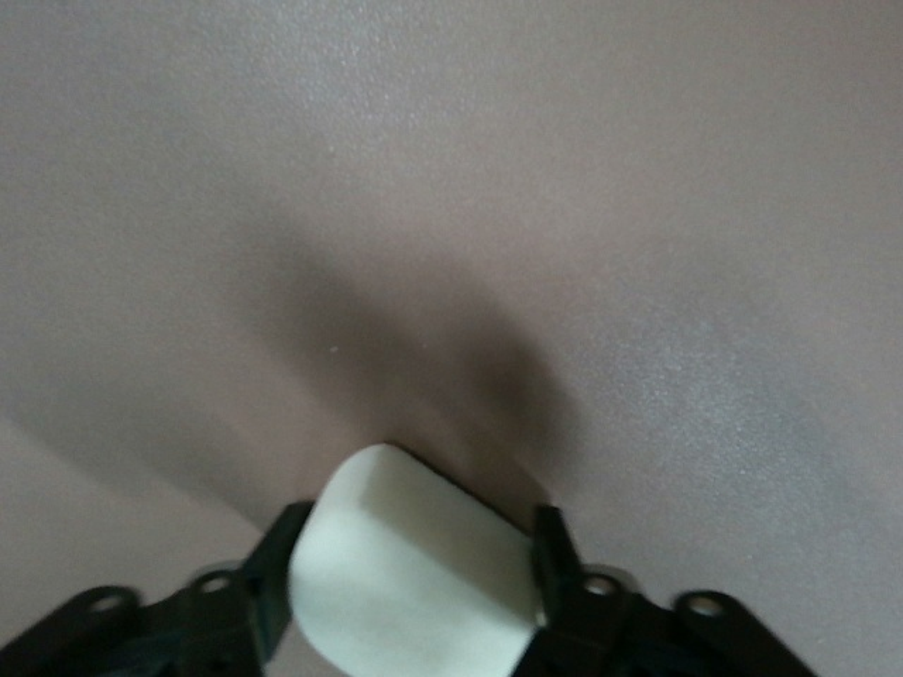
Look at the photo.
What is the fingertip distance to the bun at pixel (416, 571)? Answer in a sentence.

Measured at the fingertips, my distance to the bun at pixel (416, 571) is 55 mm.

